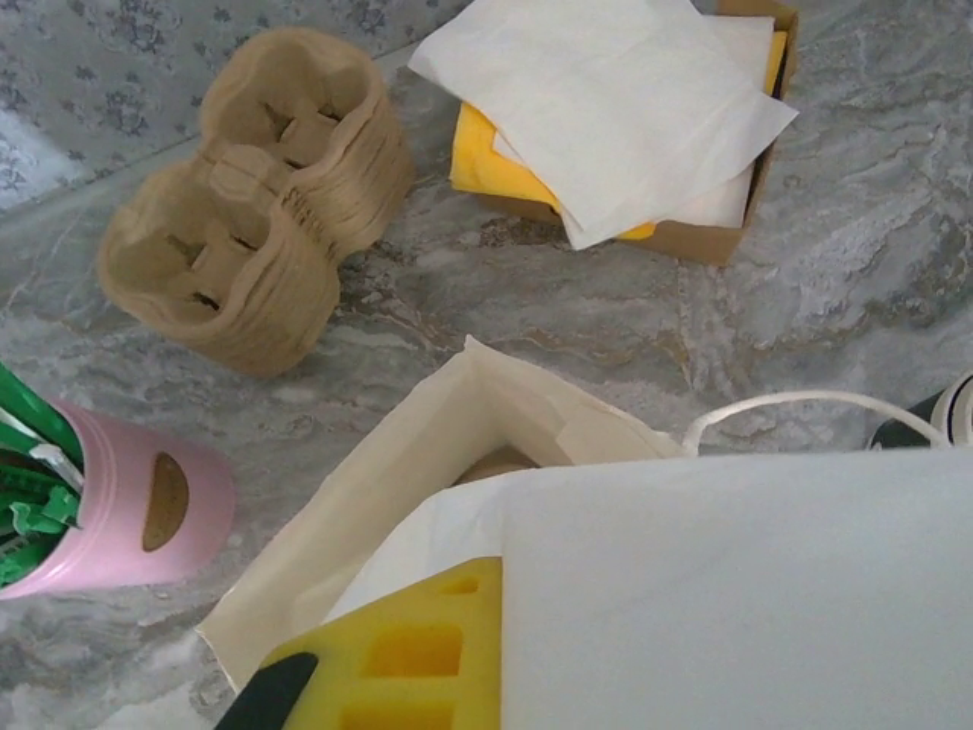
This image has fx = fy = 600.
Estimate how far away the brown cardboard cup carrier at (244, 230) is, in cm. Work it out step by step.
Real size: about 21.3 cm
Edge pixels: (177, 340), (357, 48)
Apparent size = sqrt((357 - 177)^2 + (340 - 48)^2) = 343 px
Depth = focal length * real size / apparent size = 600 * 21.3 / 343 = 37.3 cm
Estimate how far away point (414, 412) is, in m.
0.19
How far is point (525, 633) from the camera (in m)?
0.07
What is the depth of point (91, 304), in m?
0.50
